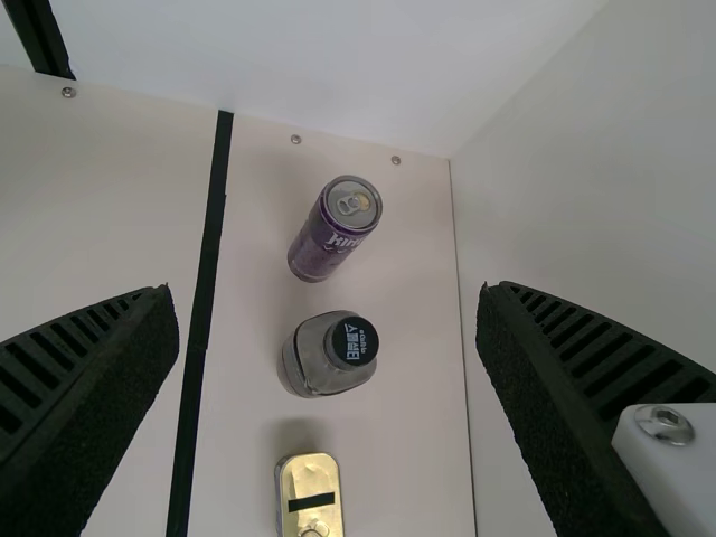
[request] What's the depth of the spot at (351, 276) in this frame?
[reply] 0.528 m
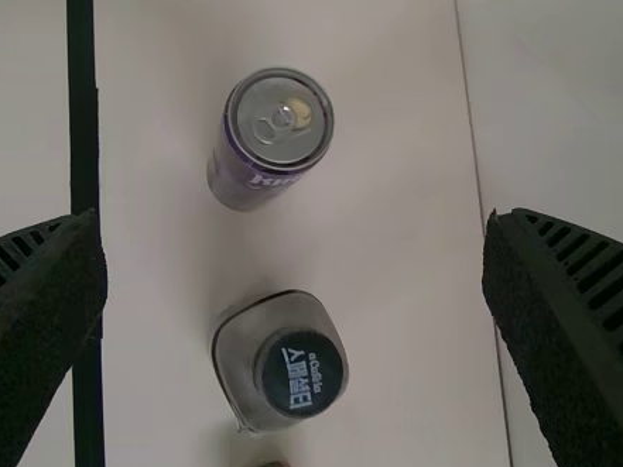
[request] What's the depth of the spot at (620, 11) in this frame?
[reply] 0.306 m
